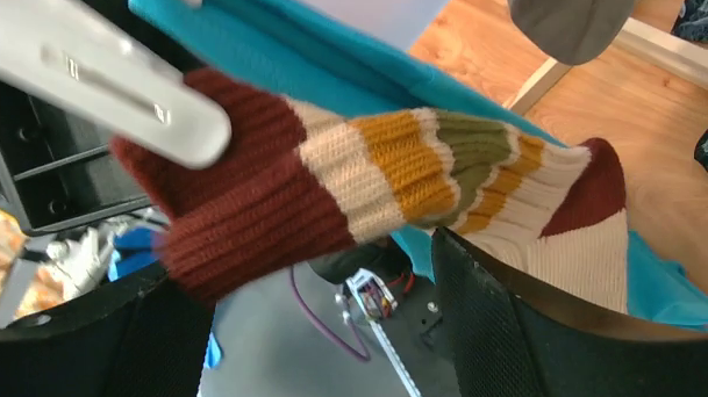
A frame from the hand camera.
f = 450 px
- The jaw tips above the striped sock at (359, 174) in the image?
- No.
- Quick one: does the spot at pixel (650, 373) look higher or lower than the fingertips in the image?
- Lower.
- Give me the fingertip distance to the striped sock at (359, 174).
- 1.6 inches.
